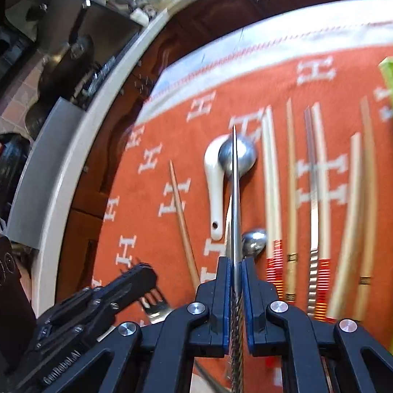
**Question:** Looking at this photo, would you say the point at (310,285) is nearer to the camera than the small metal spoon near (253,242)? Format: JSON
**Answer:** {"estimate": true}

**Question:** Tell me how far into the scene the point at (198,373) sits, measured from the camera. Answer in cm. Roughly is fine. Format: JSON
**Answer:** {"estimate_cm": 17}

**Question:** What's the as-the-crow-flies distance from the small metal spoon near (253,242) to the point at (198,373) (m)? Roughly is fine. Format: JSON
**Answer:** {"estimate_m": 0.14}

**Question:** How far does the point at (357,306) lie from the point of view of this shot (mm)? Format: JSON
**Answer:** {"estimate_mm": 106}

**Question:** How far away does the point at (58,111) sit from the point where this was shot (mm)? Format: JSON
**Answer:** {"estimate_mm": 446}

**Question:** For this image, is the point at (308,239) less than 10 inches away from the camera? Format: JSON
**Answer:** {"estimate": true}

